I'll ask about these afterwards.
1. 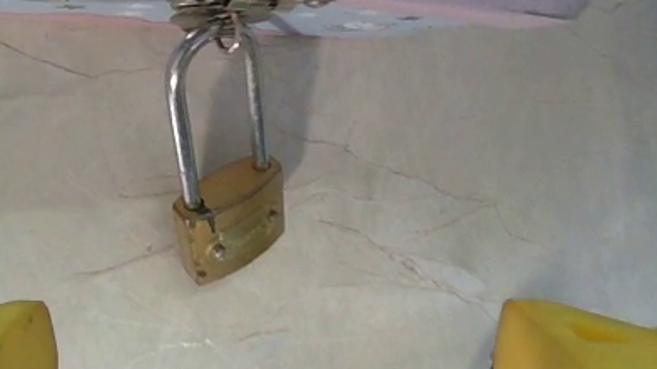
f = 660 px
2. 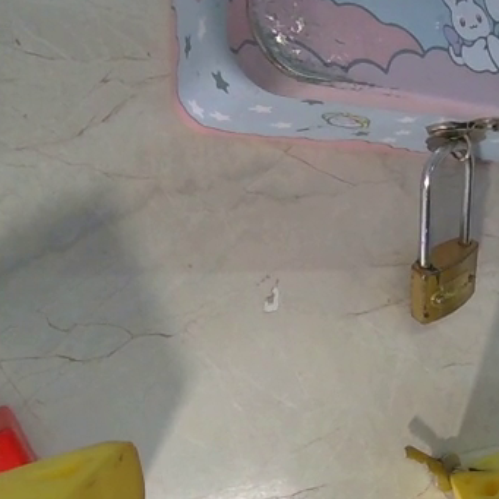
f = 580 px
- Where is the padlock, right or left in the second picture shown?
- Right.
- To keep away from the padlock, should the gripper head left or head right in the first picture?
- Right.
